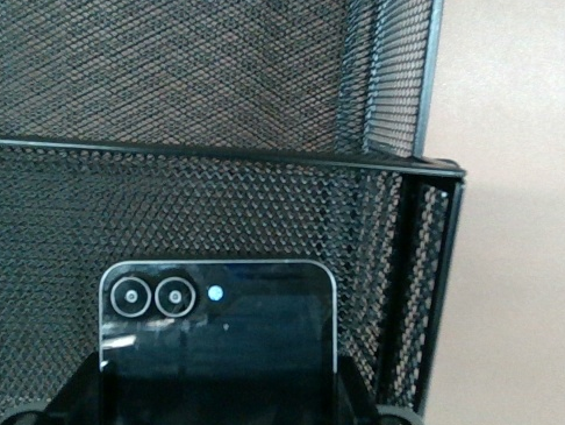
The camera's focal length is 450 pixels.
What depth does the camera see point <262, 32> at? Answer in centimeters.
Answer: 25.1 cm
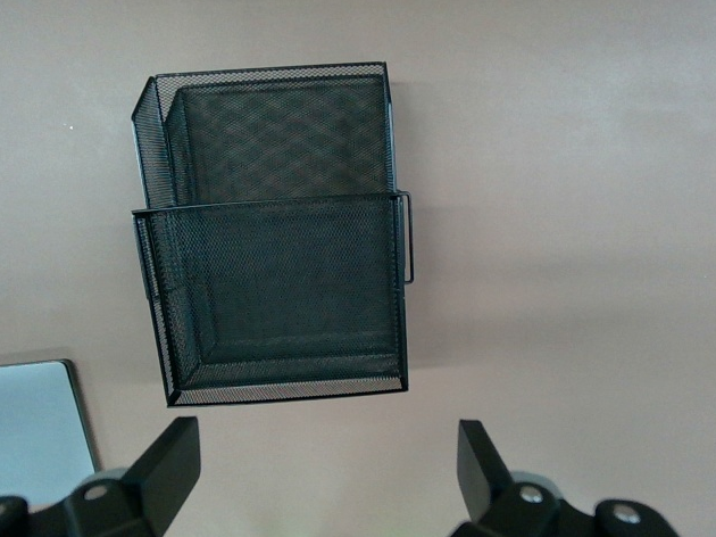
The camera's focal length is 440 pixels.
What depth does the camera see point <217, 355> at? Answer in centimeters.
Answer: 56.5 cm
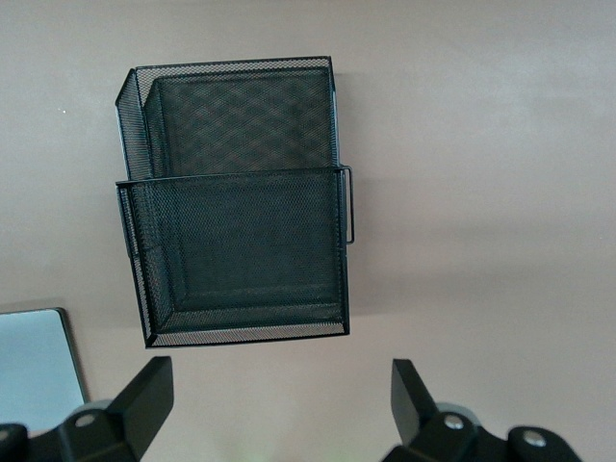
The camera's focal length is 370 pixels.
What depth does the camera see point <343, 204> at? Answer in centimeters.
Answer: 42.8 cm
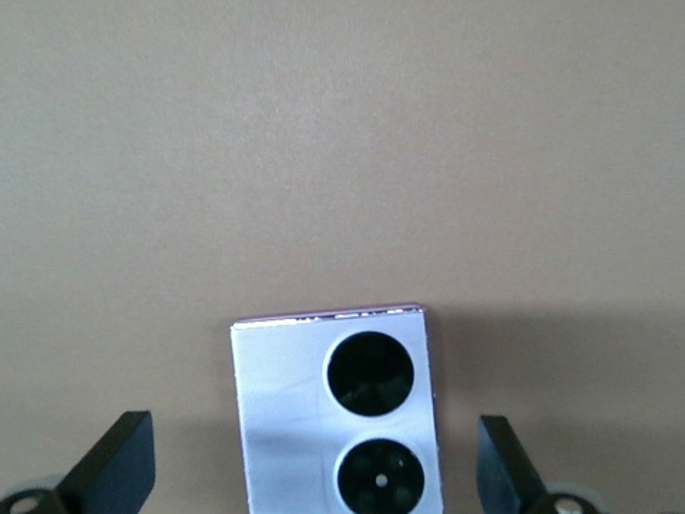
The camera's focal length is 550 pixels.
What depth does the camera see point <182, 403> at? Answer in centimeters.
Answer: 22.9 cm
